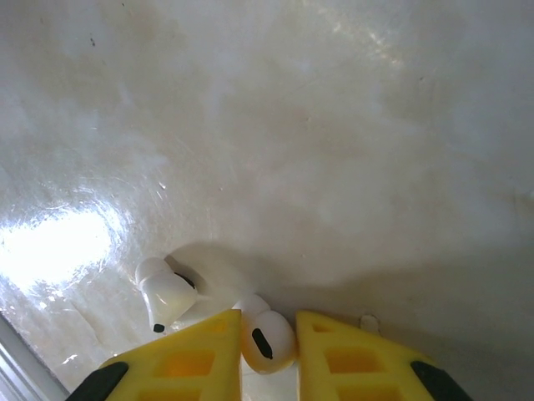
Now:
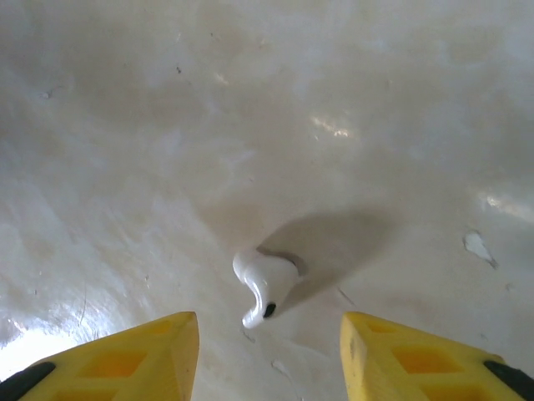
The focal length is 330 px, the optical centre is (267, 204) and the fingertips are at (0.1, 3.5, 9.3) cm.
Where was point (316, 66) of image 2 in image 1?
[230, 77]
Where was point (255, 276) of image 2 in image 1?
[149, 293]
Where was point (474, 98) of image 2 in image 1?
[401, 171]
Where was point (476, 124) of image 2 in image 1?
[396, 203]
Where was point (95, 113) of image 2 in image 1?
[21, 70]
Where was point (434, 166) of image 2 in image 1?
[342, 234]
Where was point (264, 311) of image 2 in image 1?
[153, 327]
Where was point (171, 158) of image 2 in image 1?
[91, 141]
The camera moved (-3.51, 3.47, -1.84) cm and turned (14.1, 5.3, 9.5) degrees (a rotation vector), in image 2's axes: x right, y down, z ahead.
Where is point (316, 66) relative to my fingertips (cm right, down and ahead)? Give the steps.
Match in image 1: (230, 77)
Lens distortion: small
Corrected for the turn = (230, 77) rotated by (-14.1, -5.3, -9.5) degrees = (189, 172)
Parallax in x = 189 - 316 = -127 px
Pixels from centre = 189 - 267 = -78 px
Depth = (focal length × move right - pixels from centre × move ahead) / parallax = (330 × (-3.51) - (-78) × (-1.84)) / (-127) = (-1158.3 - 143.52) / (-127) = -1301.82 / (-127) = 10.3 cm
Right of the camera = (x - centre x) × depth / focal length = (316 - 267) × 10.3 / 330 = 1.5 cm
Down from the camera = (y - centre y) × depth / focal length = (66 - 204) × 10.3 / 330 = -4.3 cm
From the fingertips = (right, down, depth) - fingertips = (1.5, -4.3, 10.3) - (0.1, 3.5, 9.3) = (1.4, -7.8, 1.0) cm
Is that point where the fingertips would close? no
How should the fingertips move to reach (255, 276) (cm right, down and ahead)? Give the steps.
Match in image 1: (149, 293)
Lens distortion: small
Corrected for the turn = (149, 293) rotated by (-14.1, -5.3, -9.5) degrees = (124, 419)
Parallax in y = 419 - 276 = 143 px
Pixels from centre = 419 - 204 = 215 px
Depth = (focal length × move down - pixels from centre × move ahead) / parallax = (330 × 3.47 - 215 × (-1.84)) / 143 = (1145.1 - (-395.6)) / 143 = 1540.7 / 143 = 10.8 cm
Right of the camera = (x - centre x) × depth / focal length = (255 - 267) × 10.8 / 330 = -0.4 cm
Down from the camera = (y - centre y) × depth / focal length = (276 - 204) × 10.8 / 330 = 2.4 cm
From the fingertips = (right, down, depth) - fingertips = (-0.4, 2.4, 10.8) - (0.1, 3.5, 9.3) = (-0.5, -1.1, 1.5) cm
Is that point where the fingertips would close? no
